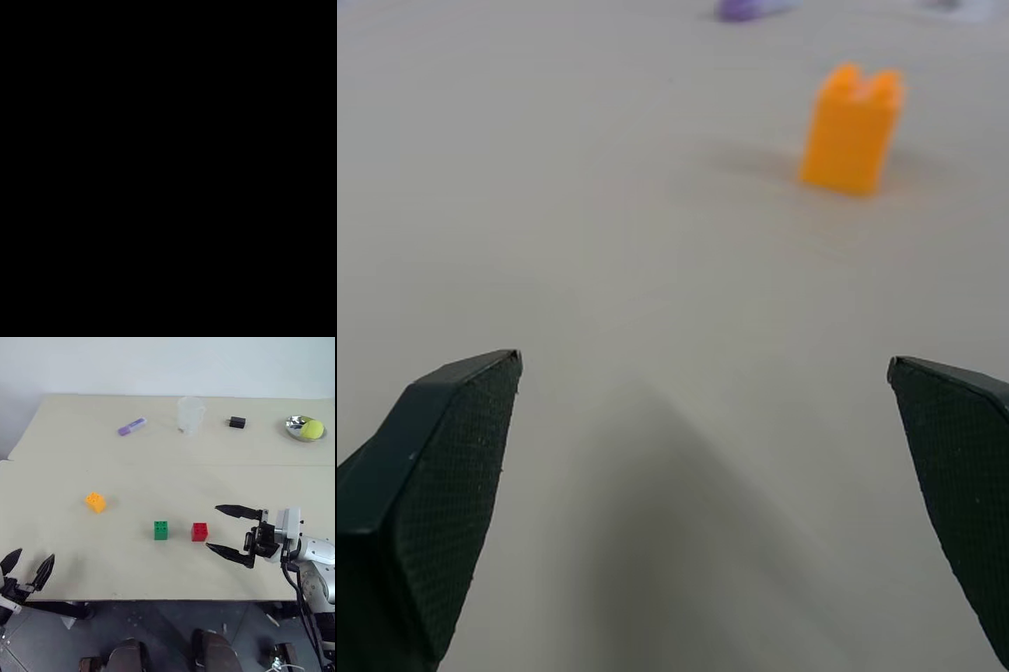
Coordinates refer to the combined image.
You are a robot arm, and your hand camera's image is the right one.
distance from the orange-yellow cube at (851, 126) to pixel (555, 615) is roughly 0.20 metres
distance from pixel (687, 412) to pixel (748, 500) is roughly 0.03 metres
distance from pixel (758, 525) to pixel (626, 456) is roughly 0.03 metres
